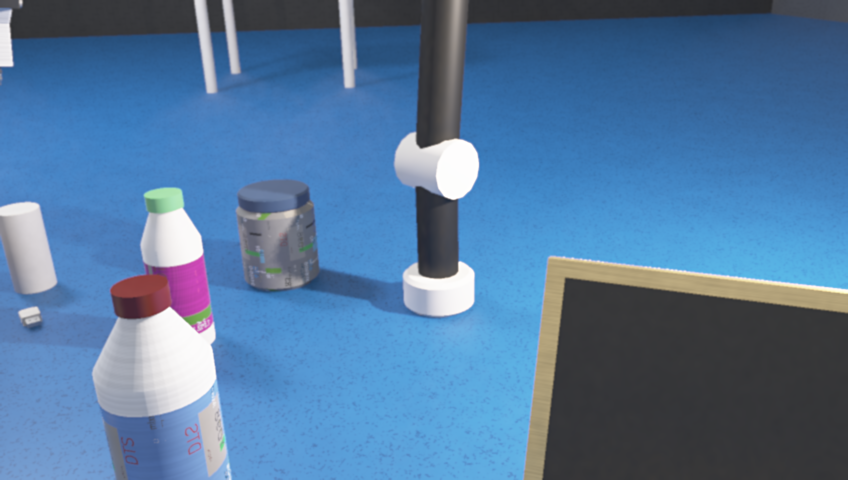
Say the depth of the jar seen at 277,234. Use cm. No need to be exact. Tell me briefly. Depth: 72 cm.
Can you see whether the surface at 289,6 or the bottle seen at 178,258 is farther from the camera? Tell me briefly. The farther one is the surface at 289,6.
Distance to the plug seen at 30,317 exceeds distance to the surface at 102,461 by how much, in cm? No need to be exact. Tell me briefly. Roughly 19 cm.
Work out how far the surface at 102,461 is from the surface at 704,277. Use cm. No need to be exact. Tell me briefly. Just about 41 cm.
How far from the camera would you say the surface at 319,474 is, in cm? No need to be exact. Tell me briefly. I'd estimate 47 cm.
Distance from the plug seen at 30,317 to the bottle seen at 178,258, in cm? No need to be exact. Tell me briefly. 20 cm
Q: distance between the jar seen at 277,234 and the surface at 289,6, in cm? No need to be exact. Tell me briefly. Somewhere around 341 cm.
I want the one farther from the camera, the surface at 514,10 or the surface at 704,277. Tell me briefly. The surface at 514,10 lies farther out.
